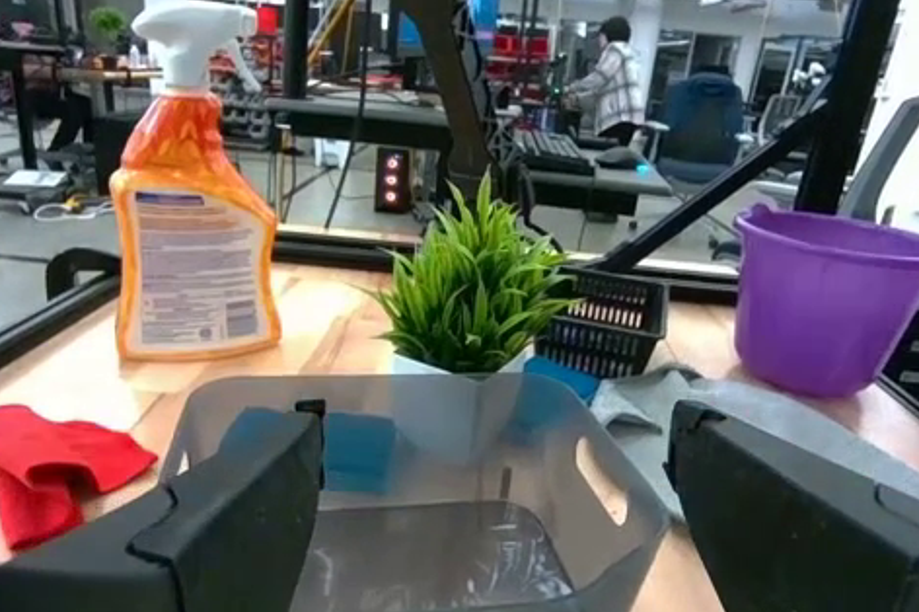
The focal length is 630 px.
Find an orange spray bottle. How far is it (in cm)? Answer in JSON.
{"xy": [197, 223], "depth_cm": 46.9}
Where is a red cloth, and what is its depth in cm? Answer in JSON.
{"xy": [37, 455], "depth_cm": 32.2}
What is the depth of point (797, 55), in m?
4.026
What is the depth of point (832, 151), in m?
0.679
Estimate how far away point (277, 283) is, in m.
0.685
